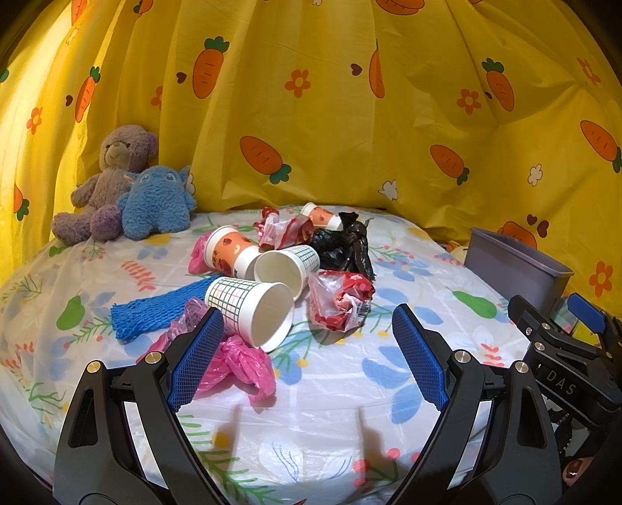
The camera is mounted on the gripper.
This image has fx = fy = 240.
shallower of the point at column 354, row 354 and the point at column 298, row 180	point at column 354, row 354
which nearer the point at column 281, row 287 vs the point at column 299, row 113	point at column 281, row 287
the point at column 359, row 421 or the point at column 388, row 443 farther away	point at column 359, row 421
